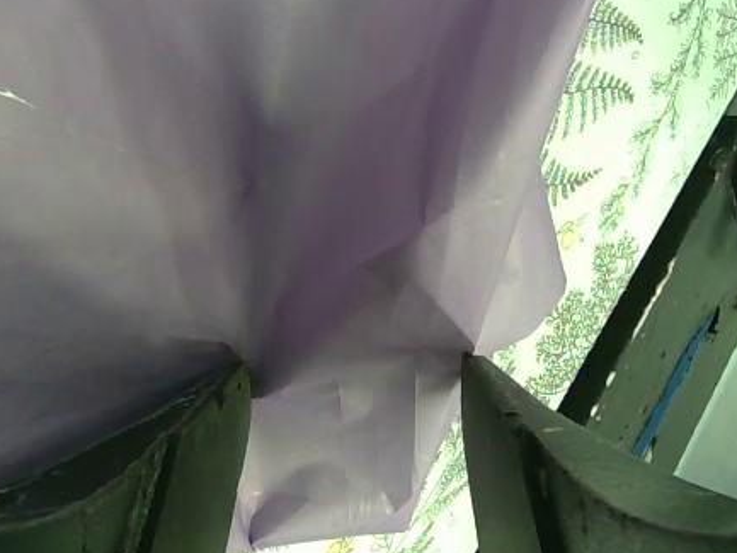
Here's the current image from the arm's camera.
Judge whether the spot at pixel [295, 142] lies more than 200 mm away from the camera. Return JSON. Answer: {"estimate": false}
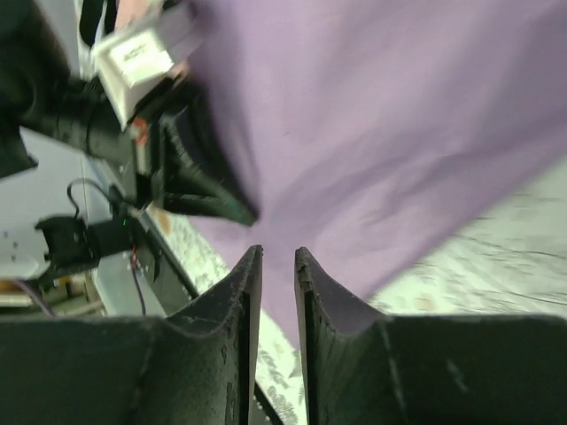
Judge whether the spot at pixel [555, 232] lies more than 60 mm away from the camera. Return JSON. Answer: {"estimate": true}
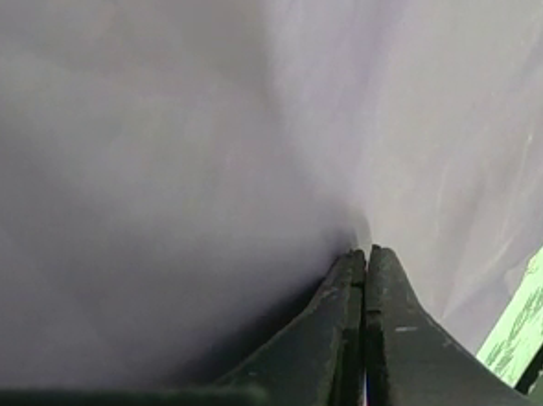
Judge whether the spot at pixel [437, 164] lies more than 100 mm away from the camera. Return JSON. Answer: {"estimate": true}
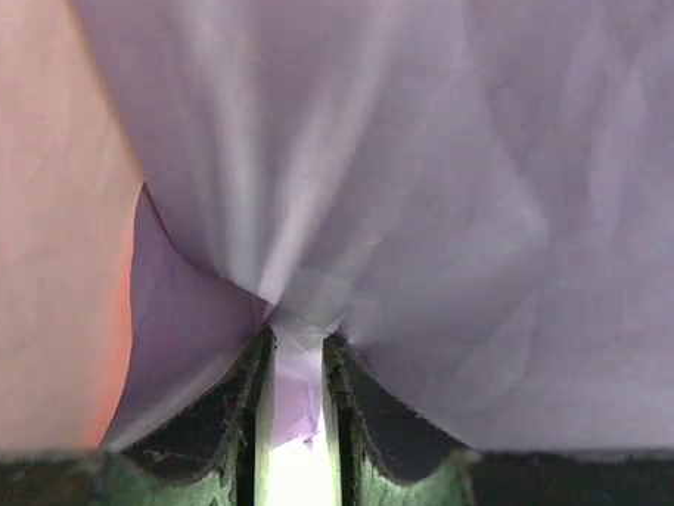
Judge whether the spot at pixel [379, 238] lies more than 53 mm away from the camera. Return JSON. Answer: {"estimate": true}
